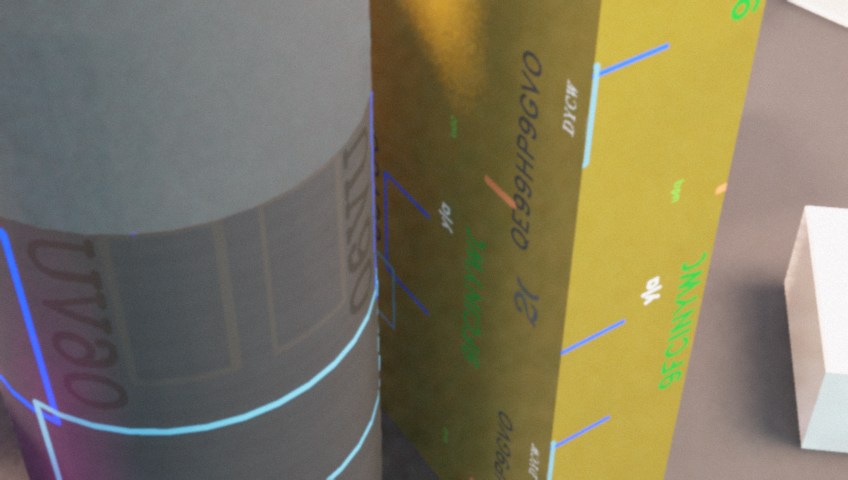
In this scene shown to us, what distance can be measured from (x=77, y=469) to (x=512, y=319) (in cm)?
9.2

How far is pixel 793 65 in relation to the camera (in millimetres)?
485

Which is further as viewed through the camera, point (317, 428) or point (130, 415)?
point (317, 428)

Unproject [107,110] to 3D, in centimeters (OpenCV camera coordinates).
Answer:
(-4.3, -1.8, 18.3)

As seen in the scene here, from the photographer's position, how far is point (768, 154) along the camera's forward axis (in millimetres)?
448

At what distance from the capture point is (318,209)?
0.215 metres

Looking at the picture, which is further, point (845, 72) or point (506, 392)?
point (845, 72)

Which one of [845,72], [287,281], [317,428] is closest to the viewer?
[287,281]

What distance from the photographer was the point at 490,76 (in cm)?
24.6

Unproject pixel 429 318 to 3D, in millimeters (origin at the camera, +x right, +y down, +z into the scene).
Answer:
(1, 19, 314)

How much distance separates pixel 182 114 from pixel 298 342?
5.7 cm

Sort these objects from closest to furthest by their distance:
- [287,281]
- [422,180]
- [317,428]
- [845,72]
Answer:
[287,281] < [317,428] < [422,180] < [845,72]

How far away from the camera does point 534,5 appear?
22.4cm

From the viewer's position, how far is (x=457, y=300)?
29.7 centimetres

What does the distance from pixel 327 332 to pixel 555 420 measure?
6.6 cm

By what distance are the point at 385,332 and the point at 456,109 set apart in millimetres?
95

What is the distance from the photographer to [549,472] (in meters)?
0.291

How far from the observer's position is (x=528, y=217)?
254mm

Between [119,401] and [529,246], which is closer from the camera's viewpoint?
[119,401]

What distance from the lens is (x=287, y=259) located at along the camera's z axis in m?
0.215

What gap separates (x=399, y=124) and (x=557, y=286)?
0.056 metres

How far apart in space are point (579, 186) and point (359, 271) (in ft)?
0.138

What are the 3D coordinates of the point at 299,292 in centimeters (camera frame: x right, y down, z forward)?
(-2.1, 0.9, 22.2)
